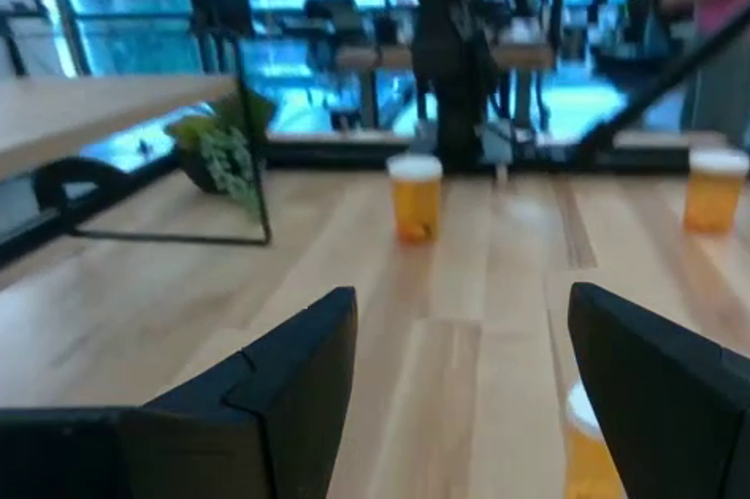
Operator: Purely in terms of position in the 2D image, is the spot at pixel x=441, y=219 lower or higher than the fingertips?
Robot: higher
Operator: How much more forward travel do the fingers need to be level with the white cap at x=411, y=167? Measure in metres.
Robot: 0.328 m
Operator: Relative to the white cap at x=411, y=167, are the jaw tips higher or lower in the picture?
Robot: lower
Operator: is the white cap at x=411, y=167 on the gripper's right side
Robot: no
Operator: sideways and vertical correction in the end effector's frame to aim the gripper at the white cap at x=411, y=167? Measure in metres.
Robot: left by 0.014 m, down by 0.052 m
